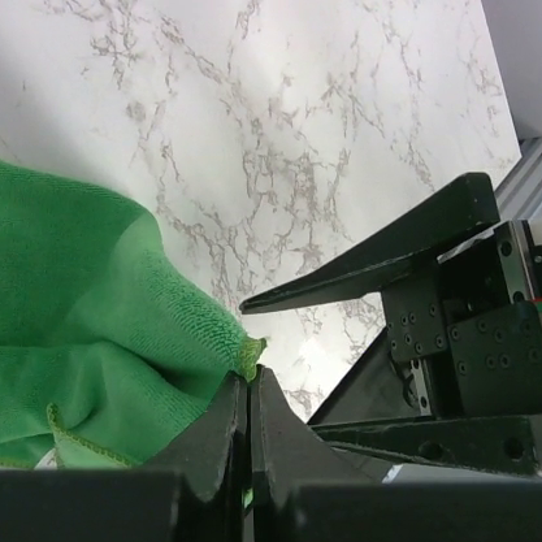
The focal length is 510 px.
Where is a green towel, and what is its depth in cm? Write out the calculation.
Position in the image: (17, 321)
Endpoints: (47, 174), (47, 451)
Span in the image = 451 - 174 = 277 px
Physical span ~ 15.6 cm
Depth = focal length * physical span / span in the image = 510 * 15.6 / 277 = 28.7 cm
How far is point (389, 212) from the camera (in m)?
0.485
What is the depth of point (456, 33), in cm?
52.6
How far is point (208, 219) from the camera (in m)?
0.365
